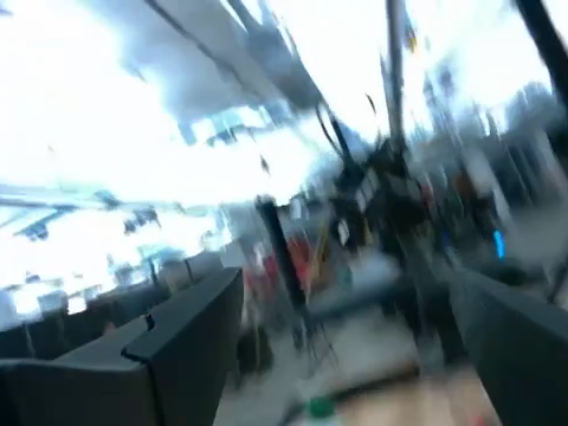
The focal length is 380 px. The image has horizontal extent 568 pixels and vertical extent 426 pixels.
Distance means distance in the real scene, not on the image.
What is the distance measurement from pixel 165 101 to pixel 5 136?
4.047 ft

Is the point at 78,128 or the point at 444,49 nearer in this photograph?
the point at 444,49

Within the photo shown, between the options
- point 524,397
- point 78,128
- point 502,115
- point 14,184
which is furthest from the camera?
point 14,184

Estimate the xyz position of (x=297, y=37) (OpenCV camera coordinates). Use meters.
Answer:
(0.110, -1.370, 2.995)

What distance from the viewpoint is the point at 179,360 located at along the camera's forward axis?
68 millimetres

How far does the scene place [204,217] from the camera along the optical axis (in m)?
3.96

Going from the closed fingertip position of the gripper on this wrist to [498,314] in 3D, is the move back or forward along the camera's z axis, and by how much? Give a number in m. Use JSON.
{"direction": "back", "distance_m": 0.029}

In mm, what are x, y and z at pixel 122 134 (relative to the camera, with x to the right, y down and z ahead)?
(-1421, -695, 3500)

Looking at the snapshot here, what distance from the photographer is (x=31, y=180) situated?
11.795 feet

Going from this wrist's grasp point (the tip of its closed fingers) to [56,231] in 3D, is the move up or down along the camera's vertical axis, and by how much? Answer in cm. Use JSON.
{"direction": "down", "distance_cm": 16.0}

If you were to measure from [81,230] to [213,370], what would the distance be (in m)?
4.32

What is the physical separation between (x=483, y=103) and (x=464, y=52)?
42.4 centimetres

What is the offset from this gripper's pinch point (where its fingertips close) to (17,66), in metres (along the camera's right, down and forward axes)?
(-1.821, -1.010, 2.620)

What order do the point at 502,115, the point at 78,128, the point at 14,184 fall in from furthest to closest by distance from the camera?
1. the point at 14,184
2. the point at 78,128
3. the point at 502,115

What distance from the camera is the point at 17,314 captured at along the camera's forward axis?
3.55 meters

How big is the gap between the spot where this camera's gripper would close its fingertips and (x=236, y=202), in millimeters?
3771

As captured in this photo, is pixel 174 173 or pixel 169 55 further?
pixel 174 173

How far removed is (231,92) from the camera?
11.393ft

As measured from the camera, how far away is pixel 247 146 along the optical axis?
3.70 meters

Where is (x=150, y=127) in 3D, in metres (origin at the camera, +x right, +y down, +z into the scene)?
(-1.186, -0.768, 3.535)

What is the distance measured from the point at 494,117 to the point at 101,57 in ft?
9.83

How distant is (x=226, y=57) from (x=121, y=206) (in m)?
1.90

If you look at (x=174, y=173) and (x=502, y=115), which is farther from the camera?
(x=174, y=173)

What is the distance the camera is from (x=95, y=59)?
2.87 m

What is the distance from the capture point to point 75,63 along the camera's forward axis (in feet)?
9.33

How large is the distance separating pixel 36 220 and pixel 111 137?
1178mm

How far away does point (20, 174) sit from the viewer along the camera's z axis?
3.50m
